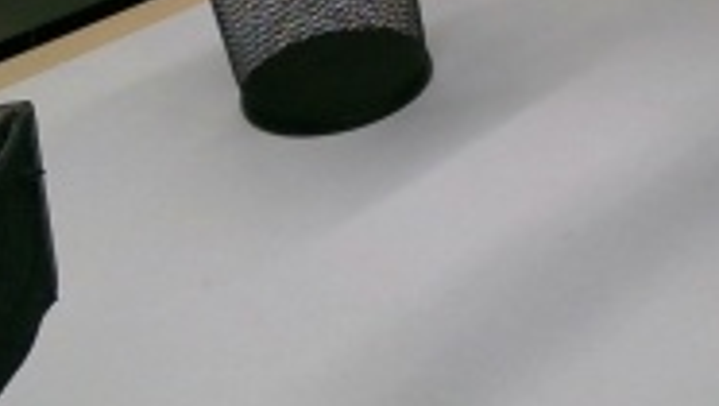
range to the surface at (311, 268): 0.267 meters
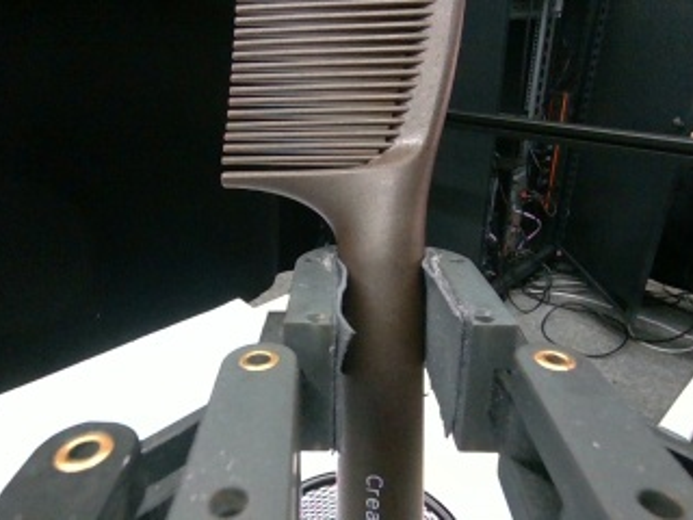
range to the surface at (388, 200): 0.084 meters
